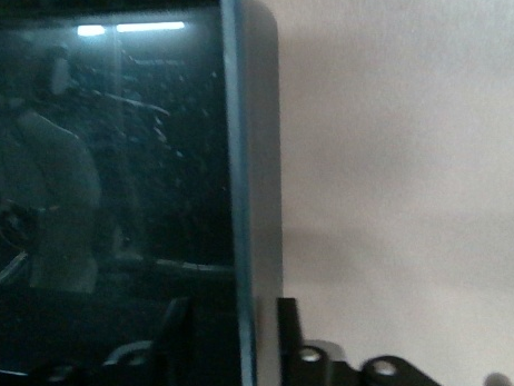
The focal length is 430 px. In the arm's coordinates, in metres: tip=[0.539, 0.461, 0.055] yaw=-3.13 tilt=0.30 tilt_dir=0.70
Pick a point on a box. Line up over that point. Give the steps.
Box: pixel (247, 175)
Where the gripper would land: (264, 251)
Offset right in the picture ≈ 0.018 m (measured parallel to the ground, though from here the point appears left of the landing spot)
Offset up in the picture ≈ 0.074 m
Picture right, in the arm's axes = (cos(yaw), sin(yaw)) = (cos(-3.13), sin(-3.13)) = (-1.000, -0.012)
Picture up, in the arm's axes = (-sin(yaw), cos(yaw)) = (0.012, -1.000)
Move = offset right × picture right + offset up × picture up = 0.018 × (-1.000, -0.012) + 0.074 × (0.012, -1.000) = (-0.017, -0.074) m
New position = tip + move = (0.539, 0.461) + (-0.017, -0.074) = (0.522, 0.387) m
Distance to move = √((-0.017)² + (-0.074)²) = 0.076 m
Lined up before the move (within 0.02 m)? 0.076 ≥ 0.02, so no
